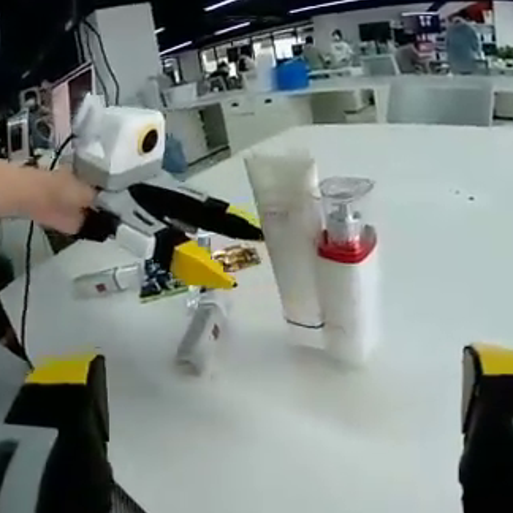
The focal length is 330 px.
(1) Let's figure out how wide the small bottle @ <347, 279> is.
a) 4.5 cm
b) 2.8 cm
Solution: a
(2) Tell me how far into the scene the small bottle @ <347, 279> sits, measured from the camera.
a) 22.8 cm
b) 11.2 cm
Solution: a
